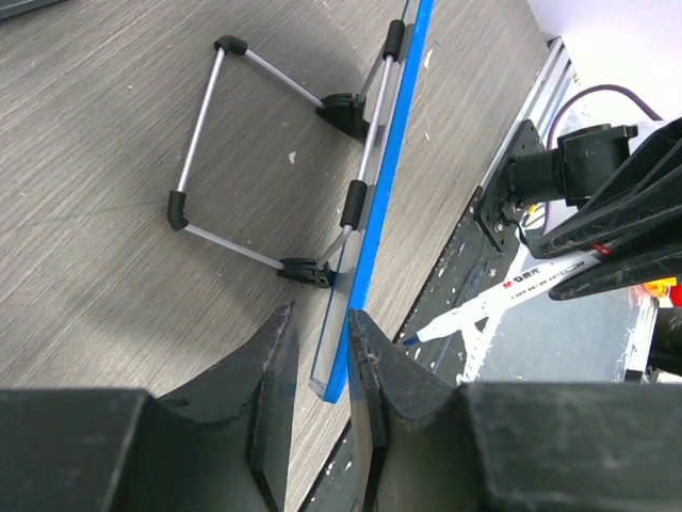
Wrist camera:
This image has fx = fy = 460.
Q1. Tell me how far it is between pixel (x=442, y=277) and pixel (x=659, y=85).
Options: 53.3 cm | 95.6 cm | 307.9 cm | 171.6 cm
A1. 53.3 cm

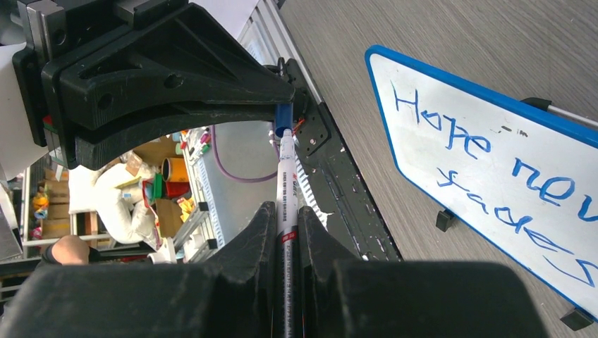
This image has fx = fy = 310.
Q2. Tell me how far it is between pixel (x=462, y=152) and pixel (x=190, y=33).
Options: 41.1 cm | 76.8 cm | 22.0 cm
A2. 22.0 cm

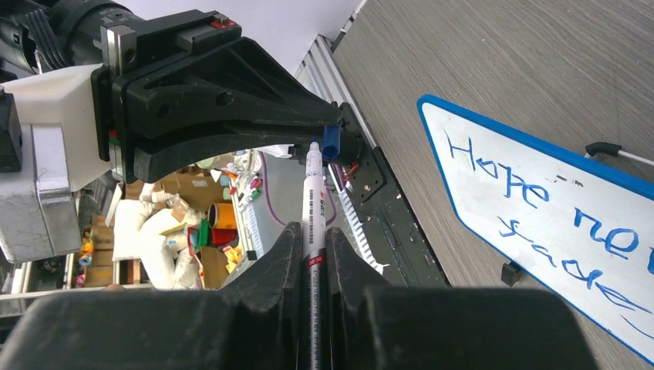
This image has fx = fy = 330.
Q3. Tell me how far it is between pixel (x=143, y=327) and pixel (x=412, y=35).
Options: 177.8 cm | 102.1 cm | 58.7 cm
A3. 58.7 cm

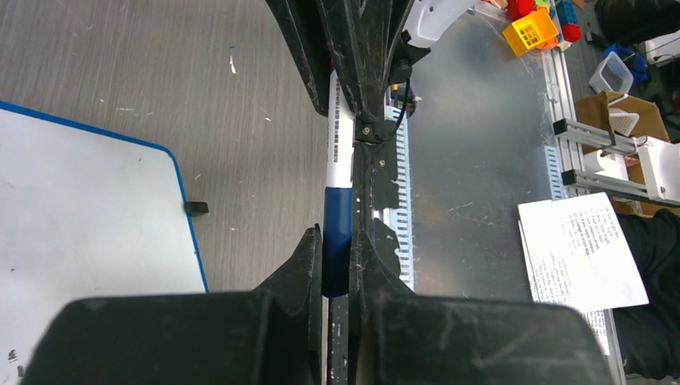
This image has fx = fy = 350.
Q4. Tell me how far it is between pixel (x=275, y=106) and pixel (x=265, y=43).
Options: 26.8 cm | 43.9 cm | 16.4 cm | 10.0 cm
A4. 10.0 cm

